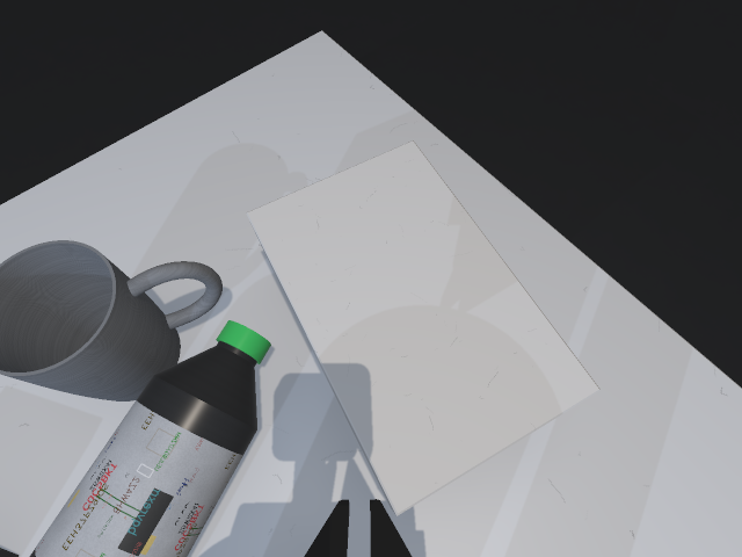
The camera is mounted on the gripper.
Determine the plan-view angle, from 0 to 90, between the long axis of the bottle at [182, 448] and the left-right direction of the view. roughly 64°
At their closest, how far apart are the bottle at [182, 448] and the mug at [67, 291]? roughly 0.01 m
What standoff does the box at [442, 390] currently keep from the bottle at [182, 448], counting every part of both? roughly 0.02 m
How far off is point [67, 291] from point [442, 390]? roughly 0.23 m
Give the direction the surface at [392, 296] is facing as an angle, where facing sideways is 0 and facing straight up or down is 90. roughly 90°
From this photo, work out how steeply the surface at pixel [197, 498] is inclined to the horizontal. roughly 62°
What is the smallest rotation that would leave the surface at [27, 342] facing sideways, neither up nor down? roughly 2°
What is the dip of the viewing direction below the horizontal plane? roughly 65°
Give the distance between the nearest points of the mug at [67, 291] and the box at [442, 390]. roughly 0.03 m
